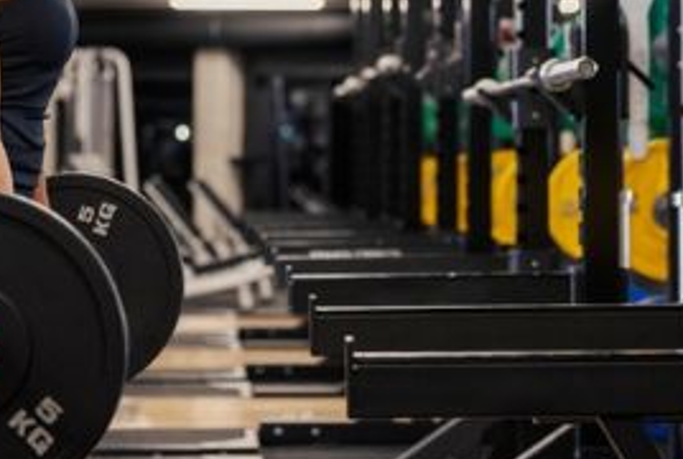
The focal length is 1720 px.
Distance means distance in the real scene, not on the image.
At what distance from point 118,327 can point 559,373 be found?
0.74m

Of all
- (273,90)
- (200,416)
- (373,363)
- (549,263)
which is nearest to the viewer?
(373,363)

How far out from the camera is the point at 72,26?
2254mm

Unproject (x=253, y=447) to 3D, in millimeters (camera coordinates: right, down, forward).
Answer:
(-254, 626, 4996)

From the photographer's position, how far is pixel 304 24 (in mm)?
14208

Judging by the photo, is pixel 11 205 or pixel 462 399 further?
pixel 462 399

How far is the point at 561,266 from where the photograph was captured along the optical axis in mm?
4961

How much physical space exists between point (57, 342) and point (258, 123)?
1376 centimetres

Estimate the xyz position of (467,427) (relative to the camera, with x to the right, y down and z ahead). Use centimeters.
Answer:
(30, 47, 418)

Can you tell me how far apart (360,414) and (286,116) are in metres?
13.3

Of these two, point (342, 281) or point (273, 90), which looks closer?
point (342, 281)

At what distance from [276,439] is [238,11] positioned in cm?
962

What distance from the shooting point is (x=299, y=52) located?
48.8ft

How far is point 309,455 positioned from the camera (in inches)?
194

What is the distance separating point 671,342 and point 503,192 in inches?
140

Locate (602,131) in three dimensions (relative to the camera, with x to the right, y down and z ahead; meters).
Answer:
(0.54, -0.20, 3.55)

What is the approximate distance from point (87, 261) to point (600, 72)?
1.85 metres

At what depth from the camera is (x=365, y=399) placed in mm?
2367

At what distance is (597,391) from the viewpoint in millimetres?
2377

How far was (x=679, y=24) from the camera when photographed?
4014 mm

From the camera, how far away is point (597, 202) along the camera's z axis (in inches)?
141

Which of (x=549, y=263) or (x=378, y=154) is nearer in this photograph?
(x=549, y=263)

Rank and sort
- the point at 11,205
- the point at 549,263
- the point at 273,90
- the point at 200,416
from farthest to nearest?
the point at 273,90 → the point at 200,416 → the point at 549,263 → the point at 11,205
